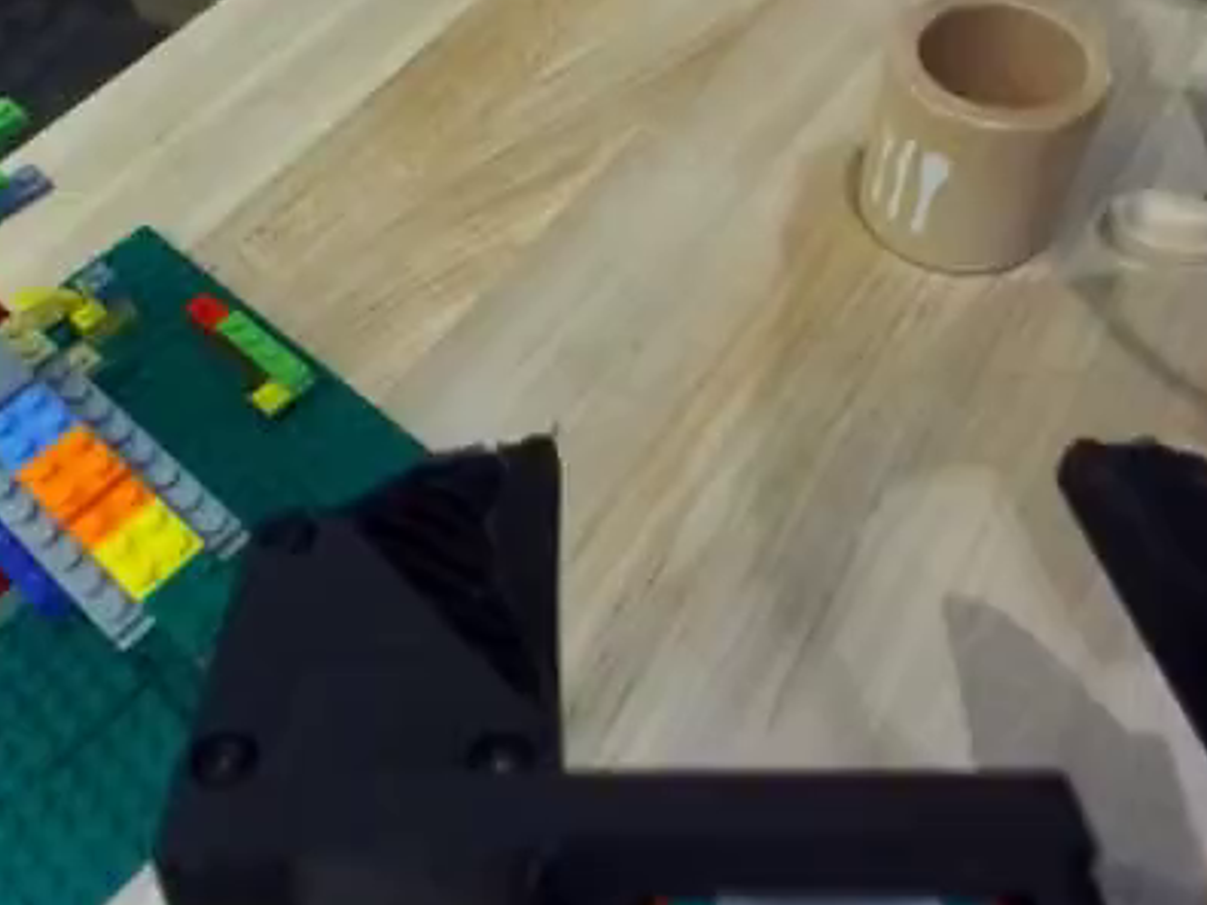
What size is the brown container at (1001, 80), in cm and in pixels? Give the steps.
Real size ≈ 7.6 cm
Edges: (924, 262), (1026, 1)
Size in pixels = √((1026 − 924)² + (262 − 1)²) = 280 px
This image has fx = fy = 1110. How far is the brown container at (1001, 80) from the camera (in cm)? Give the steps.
Depth = focal length × real size / size in pixels = 1110 × 7.6 / 280 = 30.1 cm
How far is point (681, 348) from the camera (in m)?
0.319
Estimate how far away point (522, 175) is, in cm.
36.3
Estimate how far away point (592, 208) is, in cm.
35.2
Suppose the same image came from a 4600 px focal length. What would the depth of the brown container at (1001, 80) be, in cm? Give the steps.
Depth = focal length × real size / size in pixels = 4600 × 7.6 / 280 = 124.9 cm
